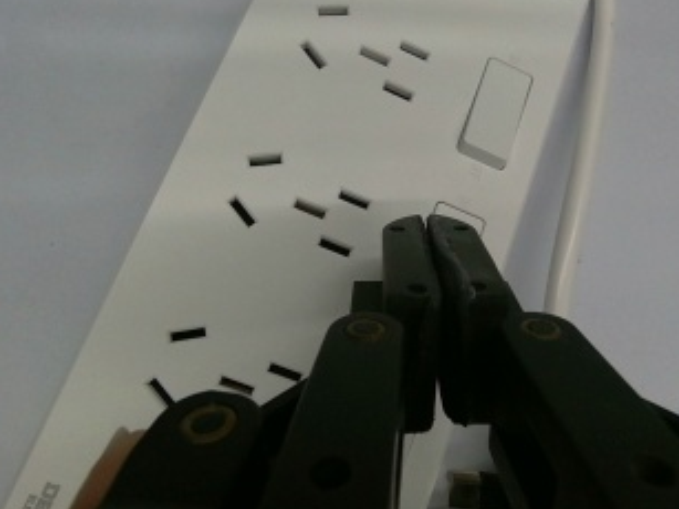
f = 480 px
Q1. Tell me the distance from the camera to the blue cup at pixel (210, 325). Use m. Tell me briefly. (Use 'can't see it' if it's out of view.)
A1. can't see it

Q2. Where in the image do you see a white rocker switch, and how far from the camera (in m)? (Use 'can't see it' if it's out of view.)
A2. (498, 111), 0.124m

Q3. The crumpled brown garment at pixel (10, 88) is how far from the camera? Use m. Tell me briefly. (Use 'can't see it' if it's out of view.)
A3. can't see it

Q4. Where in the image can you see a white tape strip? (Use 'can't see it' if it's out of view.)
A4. can't see it

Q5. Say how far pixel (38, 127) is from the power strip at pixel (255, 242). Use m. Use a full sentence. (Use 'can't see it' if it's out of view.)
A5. Going straight from pixel (38, 127) to the power strip at pixel (255, 242) covers 0.073m.

